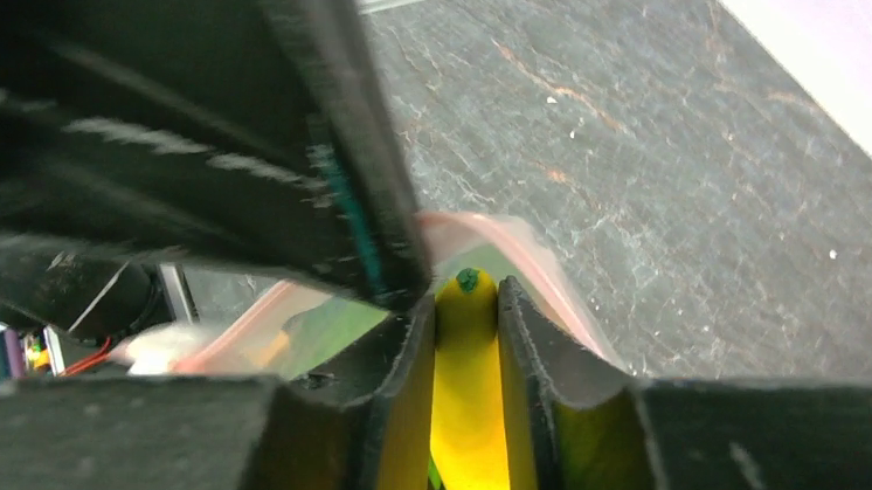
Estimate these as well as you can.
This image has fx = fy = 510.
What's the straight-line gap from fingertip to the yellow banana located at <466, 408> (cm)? 3.6cm away.
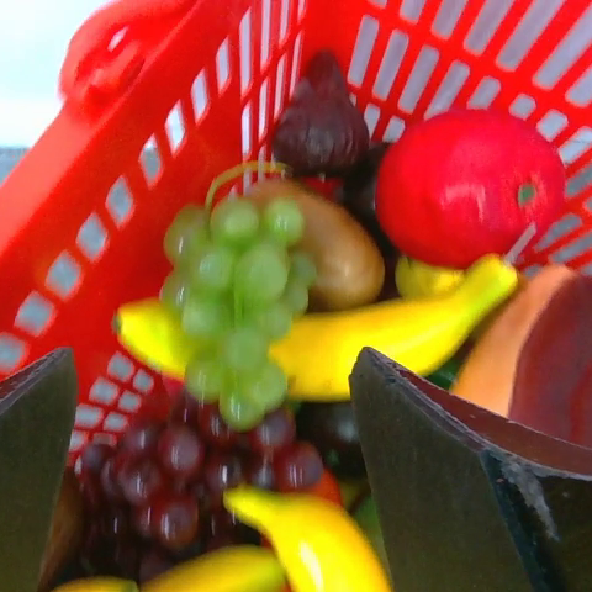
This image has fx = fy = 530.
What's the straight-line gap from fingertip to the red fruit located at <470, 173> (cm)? 14.3cm away.
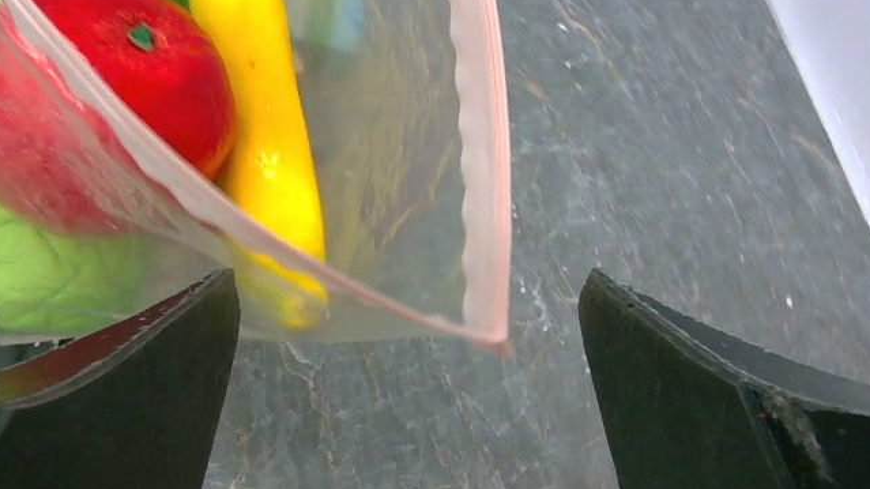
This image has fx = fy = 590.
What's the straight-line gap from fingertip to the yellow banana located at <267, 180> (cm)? 6.4cm away.
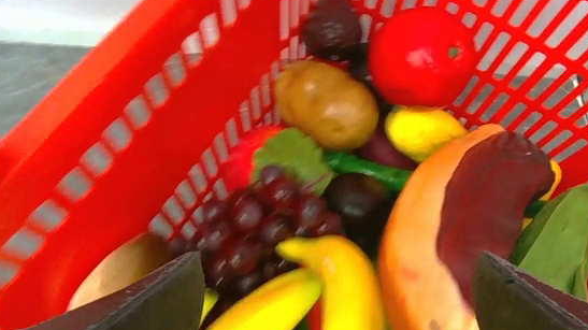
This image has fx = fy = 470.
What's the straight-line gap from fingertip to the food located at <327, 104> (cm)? 22.3cm away.
